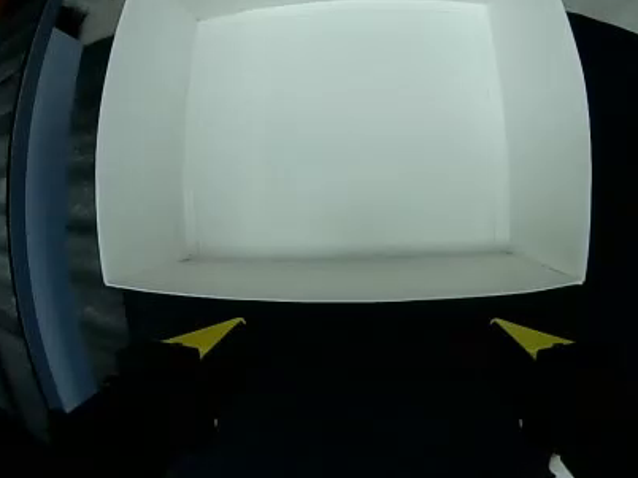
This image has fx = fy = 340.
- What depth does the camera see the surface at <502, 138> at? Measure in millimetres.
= 311
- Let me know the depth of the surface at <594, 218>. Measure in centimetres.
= 30.4
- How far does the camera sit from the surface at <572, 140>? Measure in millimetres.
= 191
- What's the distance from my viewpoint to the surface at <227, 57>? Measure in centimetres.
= 34.5
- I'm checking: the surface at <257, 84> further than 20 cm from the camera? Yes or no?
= yes
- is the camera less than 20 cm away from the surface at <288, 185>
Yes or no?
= no
